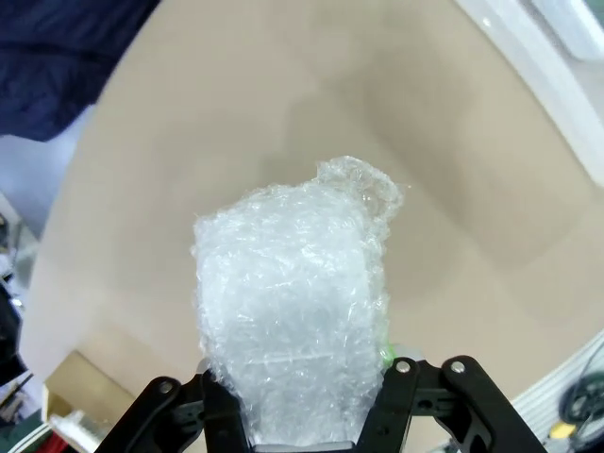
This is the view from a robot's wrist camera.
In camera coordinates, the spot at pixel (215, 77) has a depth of 26.3 centimetres.
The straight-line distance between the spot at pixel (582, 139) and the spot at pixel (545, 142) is 4.1 centimetres.
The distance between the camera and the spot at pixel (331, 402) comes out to 9.3 centimetres.
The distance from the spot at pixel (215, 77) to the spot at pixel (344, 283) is 24.1 centimetres.
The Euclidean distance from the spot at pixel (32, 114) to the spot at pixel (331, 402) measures 43.4 centimetres.
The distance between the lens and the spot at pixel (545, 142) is 23.7 centimetres.
